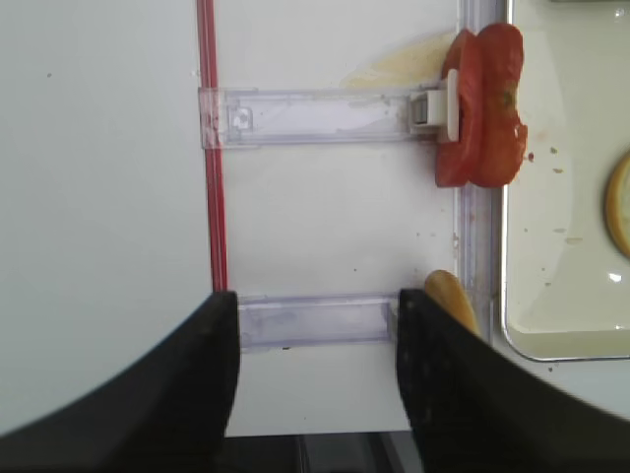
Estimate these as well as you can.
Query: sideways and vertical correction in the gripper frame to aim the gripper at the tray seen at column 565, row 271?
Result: Right: 171 millimetres, then down: 87 millimetres.
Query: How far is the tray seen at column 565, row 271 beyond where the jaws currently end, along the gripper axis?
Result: 190 millimetres.
